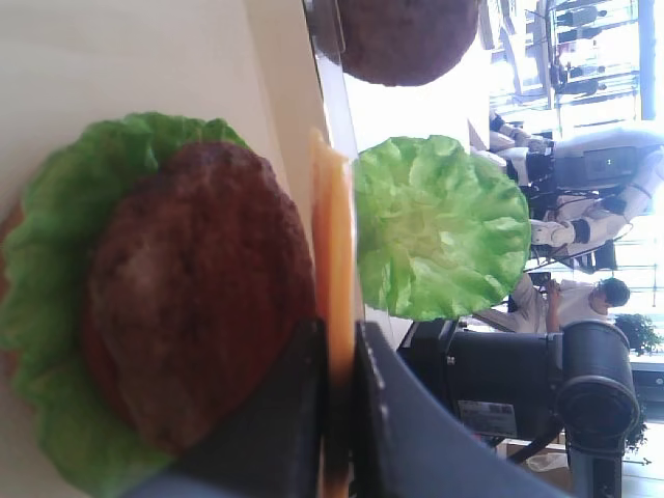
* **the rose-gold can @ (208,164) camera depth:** not in view
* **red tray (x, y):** not visible
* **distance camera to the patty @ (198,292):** 13.1 centimeters
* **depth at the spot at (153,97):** 17.8 centimeters
